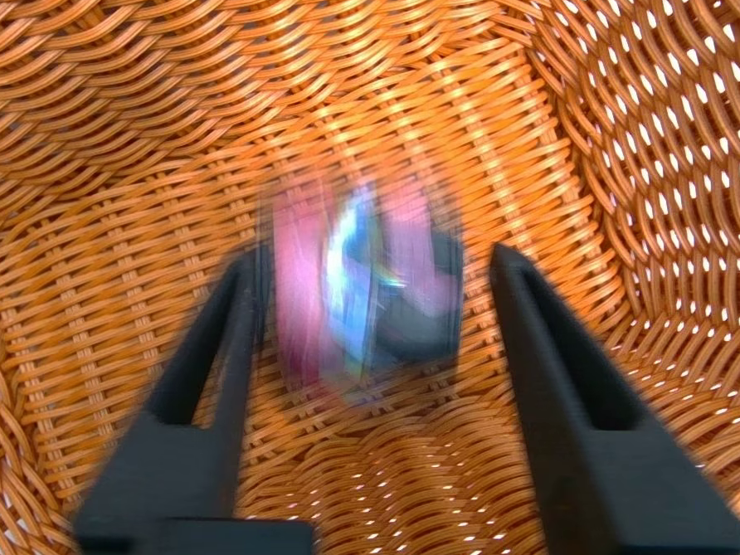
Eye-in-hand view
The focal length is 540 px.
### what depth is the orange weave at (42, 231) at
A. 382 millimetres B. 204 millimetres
B. 204 millimetres

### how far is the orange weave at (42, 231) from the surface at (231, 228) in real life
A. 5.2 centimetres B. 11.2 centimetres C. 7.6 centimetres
C. 7.6 centimetres

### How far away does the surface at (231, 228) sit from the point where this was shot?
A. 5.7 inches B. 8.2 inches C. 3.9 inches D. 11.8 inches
B. 8.2 inches

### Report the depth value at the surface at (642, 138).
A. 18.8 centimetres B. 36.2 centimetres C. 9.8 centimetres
A. 18.8 centimetres

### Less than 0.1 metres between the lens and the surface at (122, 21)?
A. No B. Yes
A. No

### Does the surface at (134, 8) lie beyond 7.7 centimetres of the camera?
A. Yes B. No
A. Yes

